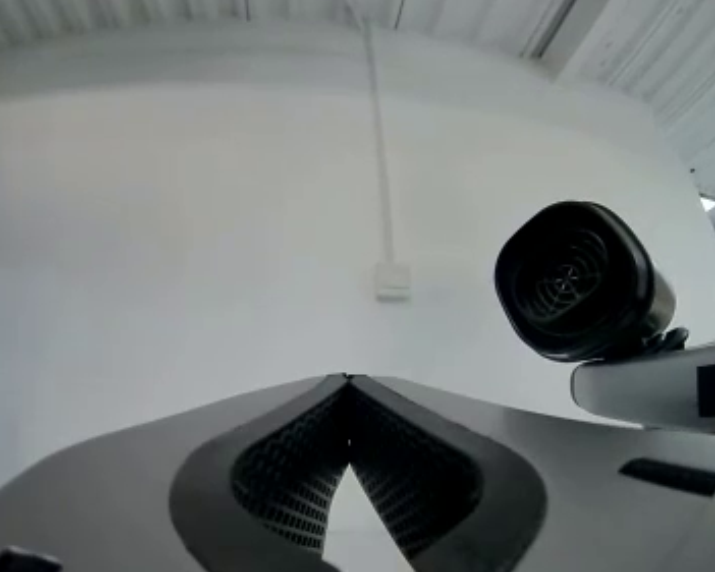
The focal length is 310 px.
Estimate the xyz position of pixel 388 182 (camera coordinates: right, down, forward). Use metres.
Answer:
(0.094, -0.311, 0.885)

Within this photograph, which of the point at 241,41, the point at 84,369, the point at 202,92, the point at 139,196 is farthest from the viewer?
the point at 241,41

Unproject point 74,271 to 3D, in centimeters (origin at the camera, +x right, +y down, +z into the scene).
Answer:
(-78.4, -0.3, 67.7)

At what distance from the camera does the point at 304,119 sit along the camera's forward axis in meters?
0.910

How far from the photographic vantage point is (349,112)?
942mm

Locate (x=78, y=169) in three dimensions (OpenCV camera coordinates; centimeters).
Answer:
(-92.7, -34.0, 74.9)

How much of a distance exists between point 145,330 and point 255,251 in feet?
1.127

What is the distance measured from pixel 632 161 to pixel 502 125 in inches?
31.17

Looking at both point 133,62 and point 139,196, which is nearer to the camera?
point 139,196

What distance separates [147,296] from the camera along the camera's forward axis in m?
0.701

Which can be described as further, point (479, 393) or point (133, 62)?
point (133, 62)

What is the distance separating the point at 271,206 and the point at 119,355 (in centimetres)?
55.5

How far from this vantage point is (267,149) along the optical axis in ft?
2.817

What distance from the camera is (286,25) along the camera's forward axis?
105.5cm

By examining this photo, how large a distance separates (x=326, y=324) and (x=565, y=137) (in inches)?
49.43

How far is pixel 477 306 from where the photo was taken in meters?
0.820

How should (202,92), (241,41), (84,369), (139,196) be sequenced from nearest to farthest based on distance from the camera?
(84,369)
(139,196)
(202,92)
(241,41)

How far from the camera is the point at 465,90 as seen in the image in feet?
3.495

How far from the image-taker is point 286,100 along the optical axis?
924 mm

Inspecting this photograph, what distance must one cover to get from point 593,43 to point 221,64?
172.1cm

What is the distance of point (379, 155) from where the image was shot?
2.982ft

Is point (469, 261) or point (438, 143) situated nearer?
point (469, 261)

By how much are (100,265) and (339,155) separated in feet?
2.516
